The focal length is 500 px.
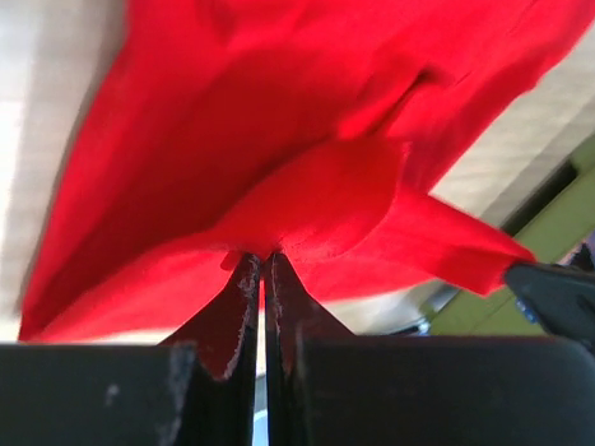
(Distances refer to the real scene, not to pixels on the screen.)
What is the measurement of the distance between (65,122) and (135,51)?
0.038 metres

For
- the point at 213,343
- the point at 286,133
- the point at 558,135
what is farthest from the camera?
the point at 558,135

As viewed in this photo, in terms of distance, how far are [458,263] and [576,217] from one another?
242 millimetres

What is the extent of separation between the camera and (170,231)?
0.209 m

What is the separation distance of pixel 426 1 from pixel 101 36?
0.122m

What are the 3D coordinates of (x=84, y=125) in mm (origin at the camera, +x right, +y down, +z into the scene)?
(-73, -33, 166)

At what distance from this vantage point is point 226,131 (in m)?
0.189

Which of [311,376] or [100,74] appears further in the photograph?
[100,74]

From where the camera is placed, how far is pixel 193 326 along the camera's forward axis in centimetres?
8.8

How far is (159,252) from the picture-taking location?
0.202 m

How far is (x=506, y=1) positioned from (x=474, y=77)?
4.4 cm

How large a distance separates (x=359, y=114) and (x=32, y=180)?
0.137 meters

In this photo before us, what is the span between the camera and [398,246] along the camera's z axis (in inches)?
11.28

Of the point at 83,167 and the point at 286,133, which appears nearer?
the point at 83,167

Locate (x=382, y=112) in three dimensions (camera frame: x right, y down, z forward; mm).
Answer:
(40, -52, 233)

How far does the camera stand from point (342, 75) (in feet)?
0.664

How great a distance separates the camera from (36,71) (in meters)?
0.147

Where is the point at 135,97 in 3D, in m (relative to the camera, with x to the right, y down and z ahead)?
(-0.053, -0.041, 0.159)

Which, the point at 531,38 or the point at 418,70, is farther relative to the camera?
the point at 531,38

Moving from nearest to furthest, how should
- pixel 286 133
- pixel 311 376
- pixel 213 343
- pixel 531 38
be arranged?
1. pixel 311 376
2. pixel 213 343
3. pixel 286 133
4. pixel 531 38

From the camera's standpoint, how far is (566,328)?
25.8 cm

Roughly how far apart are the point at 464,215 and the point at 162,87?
0.583 feet

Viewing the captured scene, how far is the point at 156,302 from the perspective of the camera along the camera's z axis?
0.237 metres
